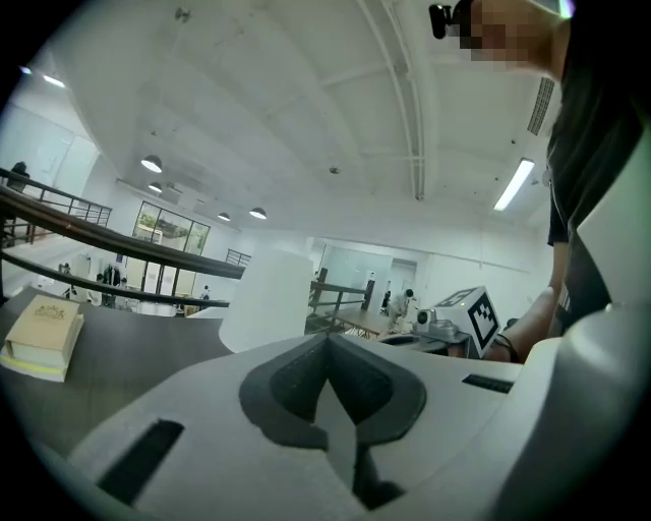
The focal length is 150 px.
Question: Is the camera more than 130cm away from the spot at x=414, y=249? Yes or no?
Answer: yes

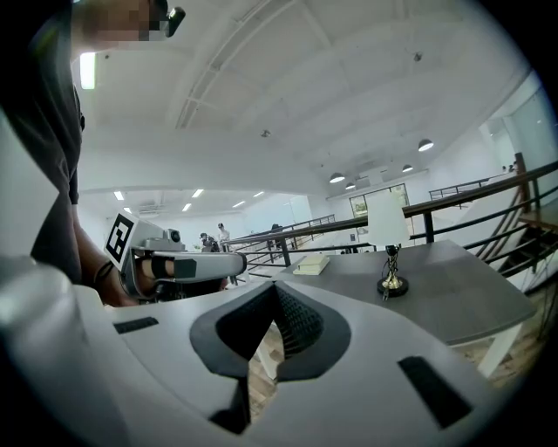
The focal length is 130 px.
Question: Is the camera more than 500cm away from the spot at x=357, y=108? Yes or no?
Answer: no

